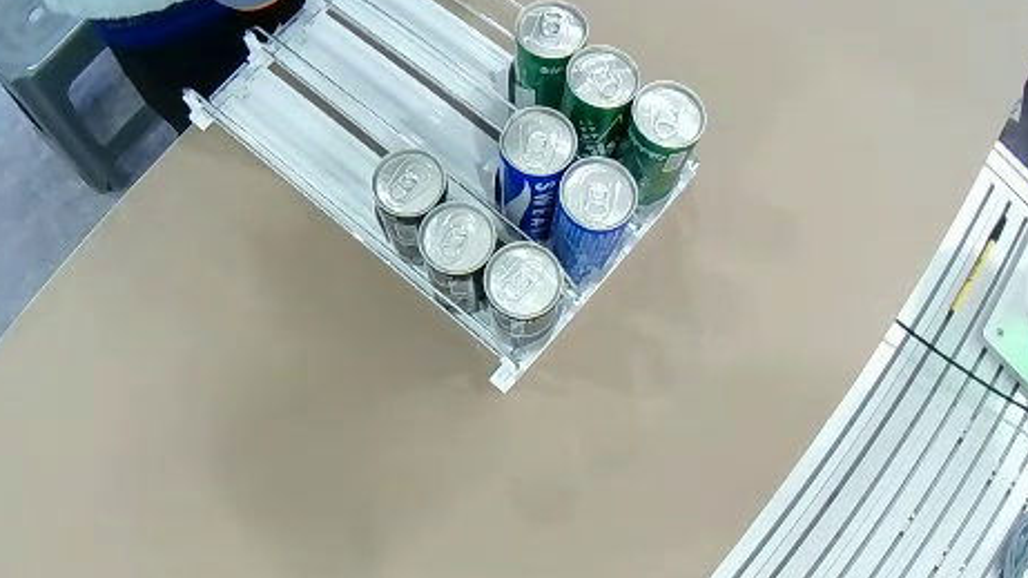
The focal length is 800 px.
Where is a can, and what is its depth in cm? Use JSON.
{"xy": [600, 190], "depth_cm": 50.6}
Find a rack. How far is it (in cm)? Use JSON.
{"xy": [386, 63], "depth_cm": 68.7}
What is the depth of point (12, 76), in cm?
129.0
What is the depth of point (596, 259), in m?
0.566
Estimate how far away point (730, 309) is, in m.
0.626
